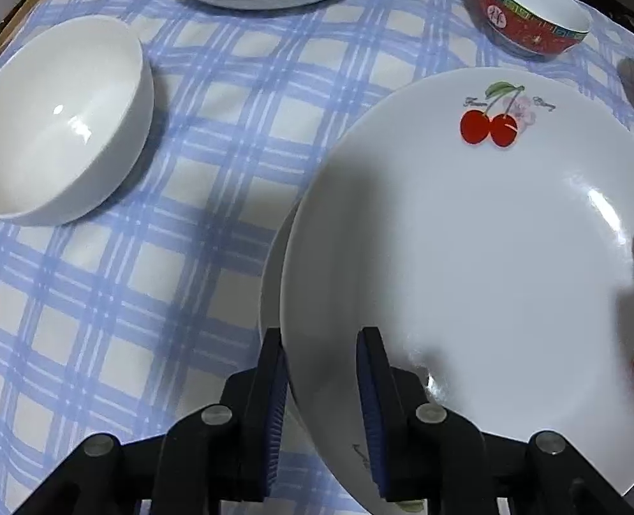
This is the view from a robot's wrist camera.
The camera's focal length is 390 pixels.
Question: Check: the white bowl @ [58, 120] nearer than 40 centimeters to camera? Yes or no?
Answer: Yes

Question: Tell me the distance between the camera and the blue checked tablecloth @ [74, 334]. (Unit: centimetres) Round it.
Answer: 20

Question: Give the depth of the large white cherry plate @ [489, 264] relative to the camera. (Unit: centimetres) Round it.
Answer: 15

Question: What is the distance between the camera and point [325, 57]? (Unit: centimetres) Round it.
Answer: 25

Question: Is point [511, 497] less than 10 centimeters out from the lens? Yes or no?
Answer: Yes

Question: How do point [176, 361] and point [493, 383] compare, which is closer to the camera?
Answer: point [493, 383]

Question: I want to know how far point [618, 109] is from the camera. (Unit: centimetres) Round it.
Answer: 27

